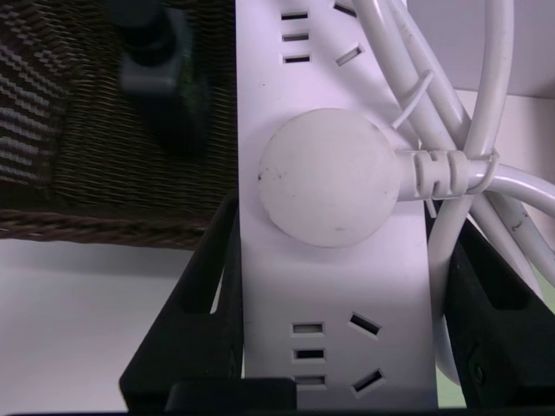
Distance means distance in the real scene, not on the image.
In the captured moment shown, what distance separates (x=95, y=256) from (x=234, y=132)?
15.9 cm

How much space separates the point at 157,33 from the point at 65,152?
17.1 centimetres

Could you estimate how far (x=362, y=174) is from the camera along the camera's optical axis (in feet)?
0.27

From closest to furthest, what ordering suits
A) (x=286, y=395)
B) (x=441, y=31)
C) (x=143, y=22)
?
(x=286, y=395) → (x=143, y=22) → (x=441, y=31)

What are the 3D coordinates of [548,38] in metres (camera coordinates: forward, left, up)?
(0.300, -0.233, 0.146)

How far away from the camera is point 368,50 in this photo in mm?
104

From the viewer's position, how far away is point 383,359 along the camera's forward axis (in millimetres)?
98

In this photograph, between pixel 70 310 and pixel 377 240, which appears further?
pixel 70 310

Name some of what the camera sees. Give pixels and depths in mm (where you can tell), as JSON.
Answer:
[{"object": "dark pump bottle", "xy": [162, 74], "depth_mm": 245}, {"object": "white cord", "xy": [545, 202]}, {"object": "round plug", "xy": [326, 176], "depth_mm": 84}, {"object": "power strip", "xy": [331, 278], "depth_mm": 100}]

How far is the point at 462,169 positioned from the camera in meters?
0.09

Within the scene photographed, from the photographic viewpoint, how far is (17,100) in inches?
12.49

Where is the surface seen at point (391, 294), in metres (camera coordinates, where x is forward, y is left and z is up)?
(0.098, -0.031, -0.023)

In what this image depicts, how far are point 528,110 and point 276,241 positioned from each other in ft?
1.25

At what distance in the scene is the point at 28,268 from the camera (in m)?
0.32

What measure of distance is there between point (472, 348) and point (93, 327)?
0.980ft

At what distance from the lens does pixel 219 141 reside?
0.34 m

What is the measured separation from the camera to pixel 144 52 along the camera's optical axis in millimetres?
238
